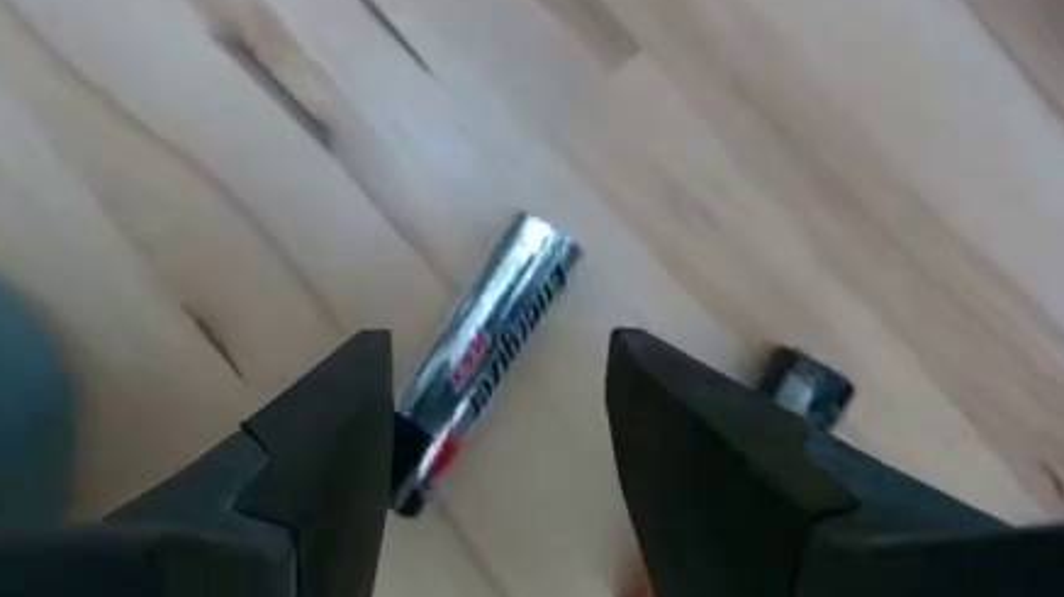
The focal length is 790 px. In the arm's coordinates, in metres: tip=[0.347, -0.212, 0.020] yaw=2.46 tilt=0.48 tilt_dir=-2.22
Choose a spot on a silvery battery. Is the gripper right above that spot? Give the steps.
Silvery battery: pixel (473, 361)
Where the gripper would land: (492, 357)
Error right in the picture: about -0.003 m
Error up in the picture: about -0.001 m
Picture right, in the arm's axes = (cos(yaw), sin(yaw)) = (cos(2.46), sin(2.46)) = (-0.777, 0.630)
Picture up, in the arm's axes = (-sin(yaw), cos(yaw)) = (-0.630, -0.777)
Move = error right * picture right + error up * picture up = -0.003 * (-0.777, 0.630) + (-0.001) * (-0.630, -0.777) = (0.003, -0.001) m
Target = tip + move = (0.347, -0.212) + (0.003, -0.001) = (0.350, -0.213) m
Length of the move = sqrt(0.003^2 + (-0.001)^2) = 0.003 m
Lined up (within 0.02 m)? 0.003 < 0.02, so yes
